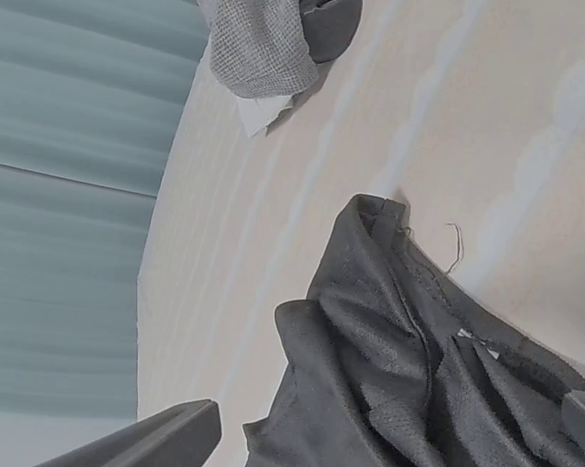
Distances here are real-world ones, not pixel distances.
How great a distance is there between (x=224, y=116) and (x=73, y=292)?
1.57m

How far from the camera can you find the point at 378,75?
21.4 cm

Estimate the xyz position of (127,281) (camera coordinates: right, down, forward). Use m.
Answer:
(-0.796, 0.231, 1.799)

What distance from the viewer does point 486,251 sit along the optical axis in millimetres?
129

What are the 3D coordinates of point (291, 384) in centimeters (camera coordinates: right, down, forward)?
(-0.3, 9.3, 22.7)

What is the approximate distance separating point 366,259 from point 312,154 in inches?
5.16

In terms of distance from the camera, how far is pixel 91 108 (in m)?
1.35

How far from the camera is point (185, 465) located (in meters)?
0.08

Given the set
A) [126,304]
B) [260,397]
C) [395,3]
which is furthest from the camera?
[126,304]

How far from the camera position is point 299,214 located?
278 mm

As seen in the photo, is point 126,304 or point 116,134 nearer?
point 116,134

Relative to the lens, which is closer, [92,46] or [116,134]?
[92,46]

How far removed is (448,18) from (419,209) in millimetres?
102

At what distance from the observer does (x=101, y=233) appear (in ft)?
5.36

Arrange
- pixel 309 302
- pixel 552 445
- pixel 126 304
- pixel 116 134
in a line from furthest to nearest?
pixel 126 304 → pixel 116 134 → pixel 309 302 → pixel 552 445

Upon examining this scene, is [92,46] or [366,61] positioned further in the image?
[92,46]

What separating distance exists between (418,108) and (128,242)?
1717 millimetres

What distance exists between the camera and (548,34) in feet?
0.37

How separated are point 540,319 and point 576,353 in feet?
0.06

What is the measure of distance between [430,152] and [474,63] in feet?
0.15

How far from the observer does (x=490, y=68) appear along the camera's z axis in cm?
13.7

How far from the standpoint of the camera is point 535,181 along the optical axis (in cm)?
11.4

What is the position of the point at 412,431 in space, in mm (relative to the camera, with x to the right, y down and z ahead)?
(40, 71, 120)
